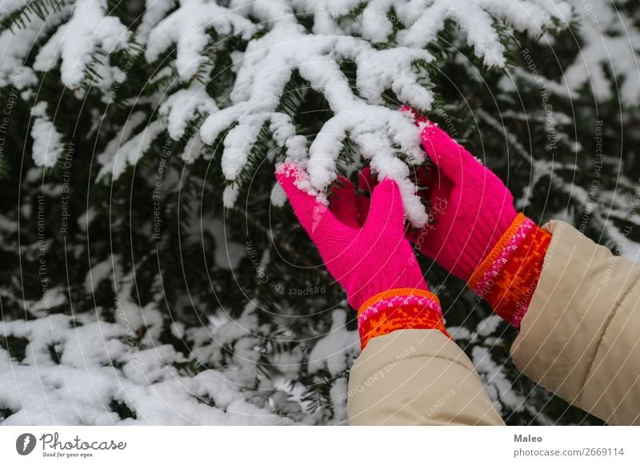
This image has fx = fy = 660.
depth of the pink knitted glove at 462,206	676 mm
deeper of the beige jacket sleeve at 416,383 and the clump of snow at 45,137	the clump of snow
true distance the clump of snow at 45,137 to the patterned glove cuff at 512,269	488 mm
distance camera to the patterned glove cuff at 512,269	672 mm
range to point 594,258	633 mm
point 99,192 depth (from camera)	703 mm
camera-to-point 482,30 distance	617 mm
spatial distance the pink knitted glove at 462,206 to the beige jacket sleeve at 416,383	207 mm
